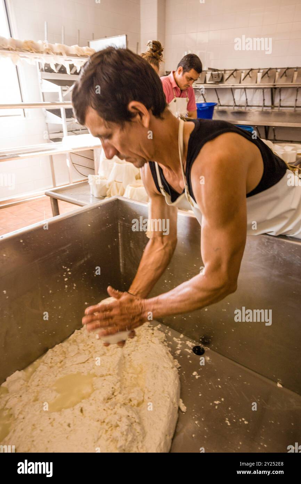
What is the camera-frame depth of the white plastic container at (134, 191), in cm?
165.2
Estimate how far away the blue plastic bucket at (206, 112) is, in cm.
322.5
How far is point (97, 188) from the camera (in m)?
1.795
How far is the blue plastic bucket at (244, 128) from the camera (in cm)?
289.6
